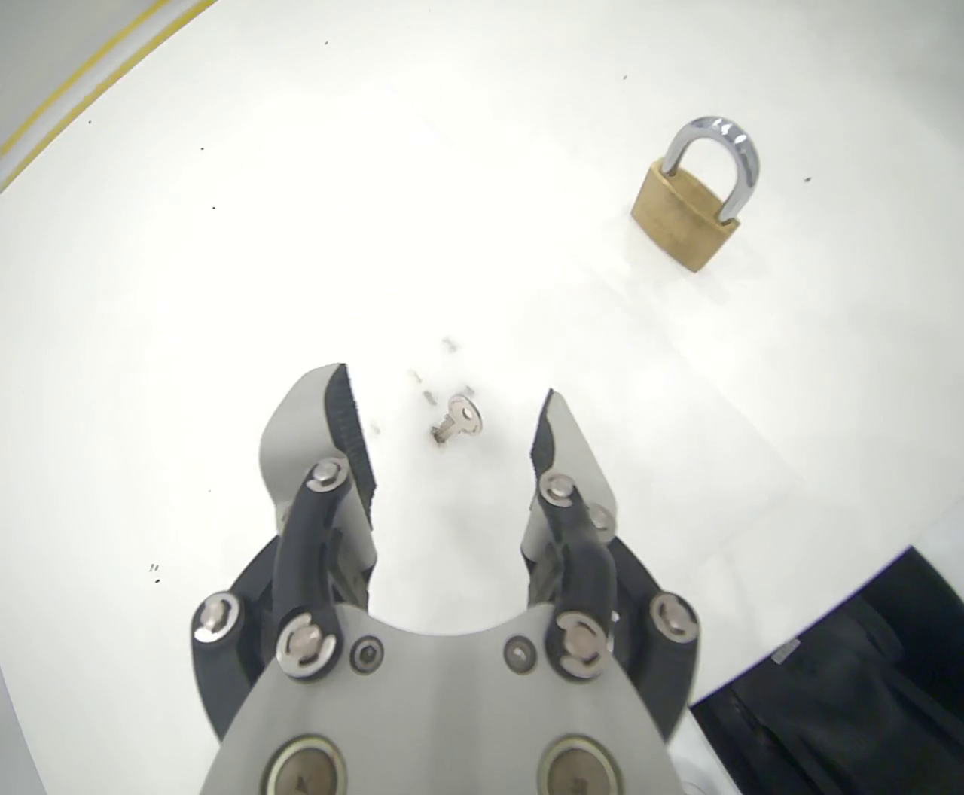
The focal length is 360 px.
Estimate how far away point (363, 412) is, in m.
0.186
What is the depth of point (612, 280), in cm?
17.5
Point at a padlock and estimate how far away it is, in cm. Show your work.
Pixel: (678, 211)
Edge pixels: (656, 242), (745, 133)
Apparent span = sqrt((745 - 656)^2 + (242 - 133)^2) = 141 px
Actual span: about 5.8 cm
Distance from the camera = focal length * actual span / apparent span = 360 * 5.8 / 141 = 14.8 cm
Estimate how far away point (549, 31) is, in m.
0.210
